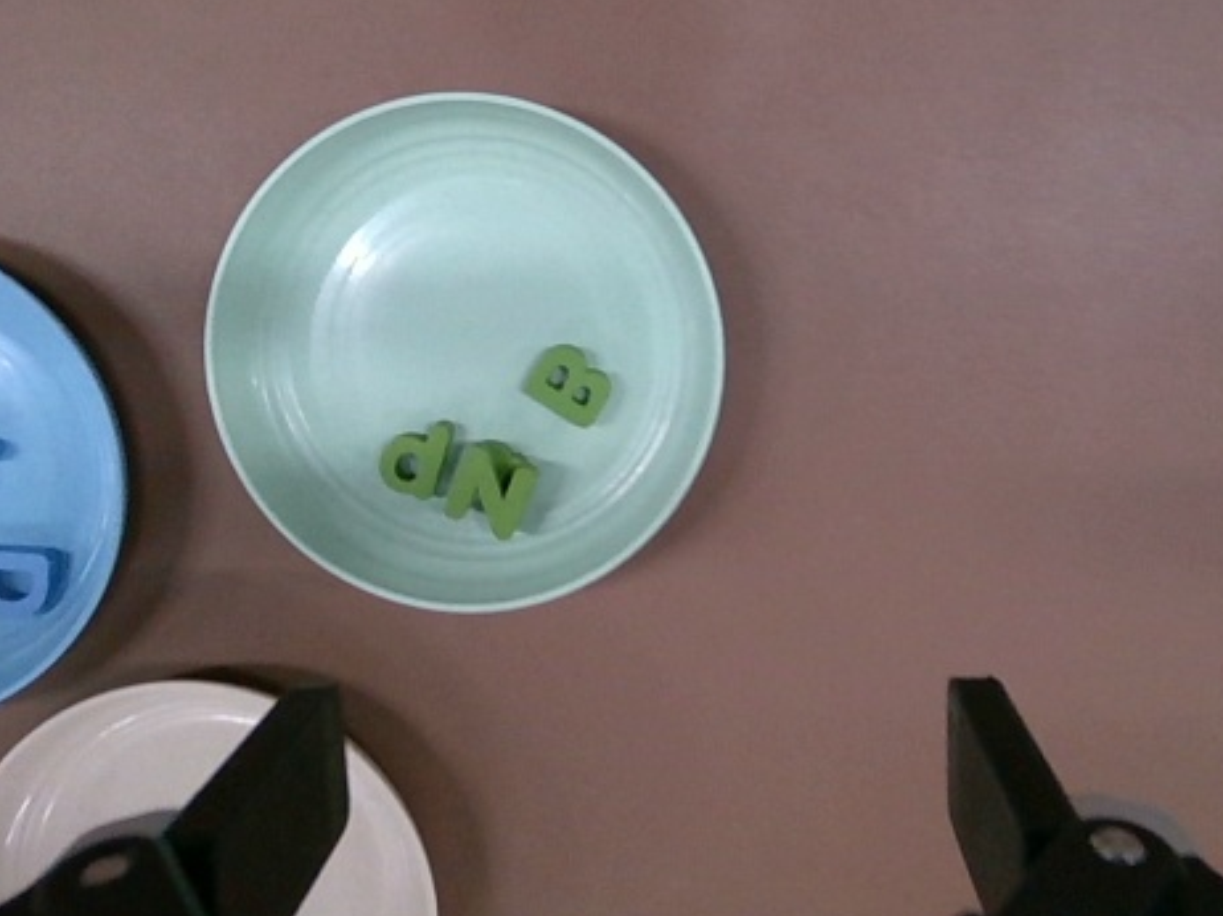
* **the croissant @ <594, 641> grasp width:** not visible
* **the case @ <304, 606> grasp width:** no case in this image
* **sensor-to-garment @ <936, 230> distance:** not found
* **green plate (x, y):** <395, 239>
